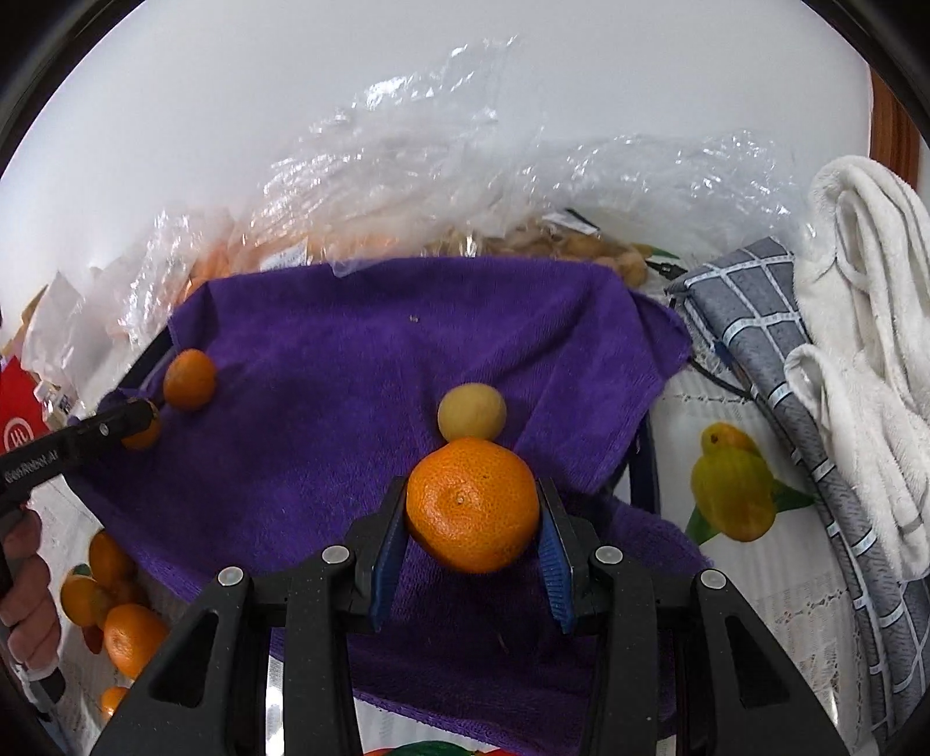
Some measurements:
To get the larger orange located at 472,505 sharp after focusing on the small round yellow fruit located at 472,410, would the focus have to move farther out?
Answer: no
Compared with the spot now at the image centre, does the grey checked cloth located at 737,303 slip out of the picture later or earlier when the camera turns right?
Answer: later
